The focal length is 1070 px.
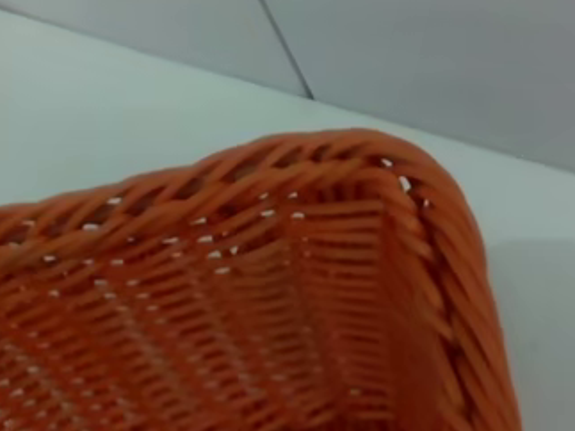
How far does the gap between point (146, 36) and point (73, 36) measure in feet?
0.174

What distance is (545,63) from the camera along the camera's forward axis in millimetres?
294

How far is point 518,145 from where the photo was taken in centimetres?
33.7

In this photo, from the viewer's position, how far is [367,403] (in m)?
0.304

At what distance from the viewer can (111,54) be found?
45.1 centimetres

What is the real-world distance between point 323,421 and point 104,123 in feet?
0.567

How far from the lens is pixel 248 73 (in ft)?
1.324

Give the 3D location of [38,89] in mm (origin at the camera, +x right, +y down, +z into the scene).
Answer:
(-105, -53, 456)

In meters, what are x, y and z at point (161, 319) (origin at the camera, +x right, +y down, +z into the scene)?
(-0.033, 0.027, 0.280)

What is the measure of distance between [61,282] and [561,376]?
13.8 centimetres

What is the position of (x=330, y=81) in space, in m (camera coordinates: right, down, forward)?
(0.014, -0.045, 0.371)

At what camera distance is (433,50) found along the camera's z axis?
1.048ft

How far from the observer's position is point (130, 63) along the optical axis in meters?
0.444

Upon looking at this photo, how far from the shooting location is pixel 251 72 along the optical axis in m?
0.401

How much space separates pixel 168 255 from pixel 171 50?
181mm

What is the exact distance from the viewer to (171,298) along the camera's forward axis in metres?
0.273

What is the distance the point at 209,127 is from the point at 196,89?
2.2 cm

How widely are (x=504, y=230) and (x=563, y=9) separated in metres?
0.081
